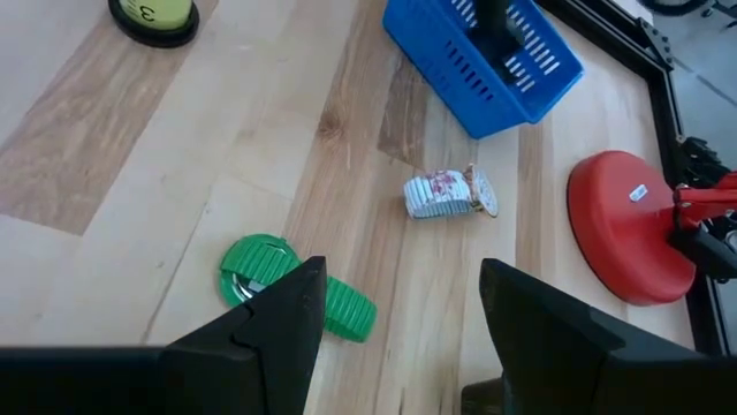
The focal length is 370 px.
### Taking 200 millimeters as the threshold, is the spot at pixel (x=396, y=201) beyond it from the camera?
yep

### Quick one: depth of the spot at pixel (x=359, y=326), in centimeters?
18.4

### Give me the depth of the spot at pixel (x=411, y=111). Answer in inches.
11.5

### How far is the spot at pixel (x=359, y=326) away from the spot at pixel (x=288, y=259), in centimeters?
4.8

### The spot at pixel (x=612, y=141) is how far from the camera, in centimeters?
41.1

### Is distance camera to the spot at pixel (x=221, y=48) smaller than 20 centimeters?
nope

